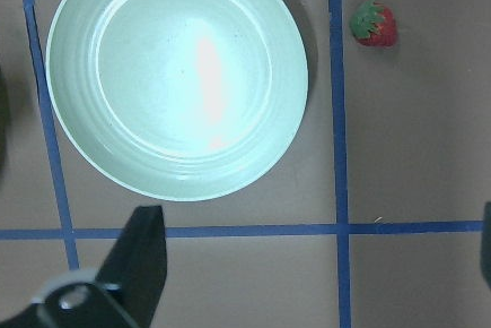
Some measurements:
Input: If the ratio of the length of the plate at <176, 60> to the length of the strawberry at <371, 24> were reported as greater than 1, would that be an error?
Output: No.
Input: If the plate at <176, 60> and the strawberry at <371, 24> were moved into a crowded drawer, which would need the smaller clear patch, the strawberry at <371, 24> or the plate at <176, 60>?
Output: The strawberry.
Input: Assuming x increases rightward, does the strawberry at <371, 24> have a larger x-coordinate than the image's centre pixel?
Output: Yes.
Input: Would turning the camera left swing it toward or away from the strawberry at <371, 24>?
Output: Away from.
